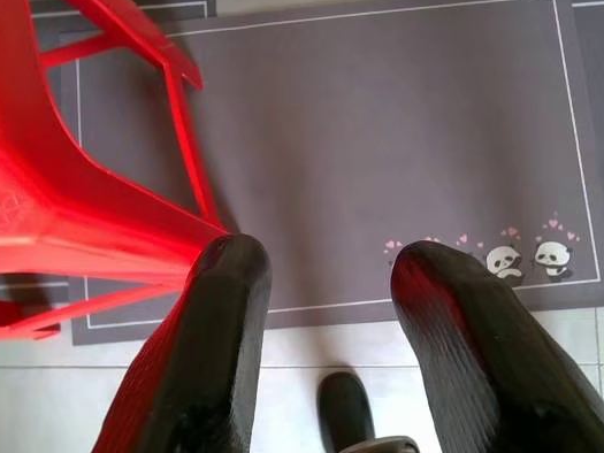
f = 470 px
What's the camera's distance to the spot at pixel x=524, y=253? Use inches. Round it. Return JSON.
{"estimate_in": 25}

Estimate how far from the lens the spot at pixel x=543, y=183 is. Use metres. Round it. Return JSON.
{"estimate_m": 0.65}

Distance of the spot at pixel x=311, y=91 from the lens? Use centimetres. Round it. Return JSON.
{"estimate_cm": 68}

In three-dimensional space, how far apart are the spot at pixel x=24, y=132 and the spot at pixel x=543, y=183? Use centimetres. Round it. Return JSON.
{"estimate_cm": 63}

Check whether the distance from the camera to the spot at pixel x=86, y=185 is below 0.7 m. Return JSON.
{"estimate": true}

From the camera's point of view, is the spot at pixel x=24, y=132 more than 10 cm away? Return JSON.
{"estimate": true}

